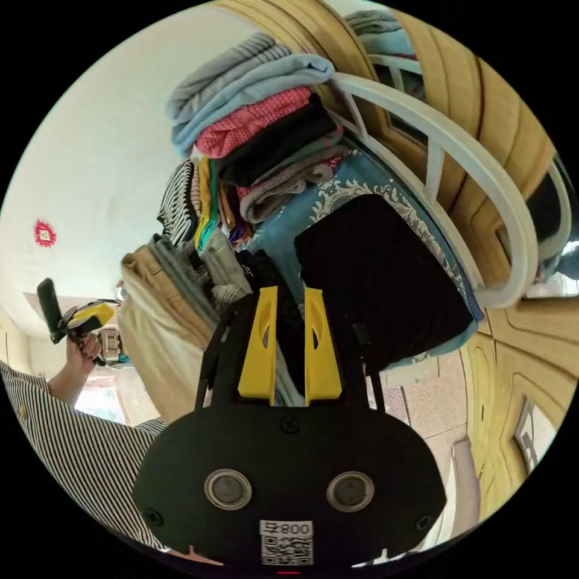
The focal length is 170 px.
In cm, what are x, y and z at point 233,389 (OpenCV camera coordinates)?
(-2.2, 3.8, 6.0)

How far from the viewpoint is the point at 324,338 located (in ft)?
0.268

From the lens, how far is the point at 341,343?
0.079 meters

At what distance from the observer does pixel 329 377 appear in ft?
0.214

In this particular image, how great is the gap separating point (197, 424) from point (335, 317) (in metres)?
0.083

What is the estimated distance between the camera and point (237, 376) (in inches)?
2.56

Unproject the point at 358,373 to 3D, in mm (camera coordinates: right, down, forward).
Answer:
(31, 34, 66)

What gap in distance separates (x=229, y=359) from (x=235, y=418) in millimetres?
29

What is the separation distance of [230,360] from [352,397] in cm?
5.4

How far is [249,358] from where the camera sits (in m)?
0.072

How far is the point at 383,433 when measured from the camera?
0.130ft

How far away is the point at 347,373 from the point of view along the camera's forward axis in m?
0.066

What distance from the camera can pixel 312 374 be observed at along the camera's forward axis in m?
0.067
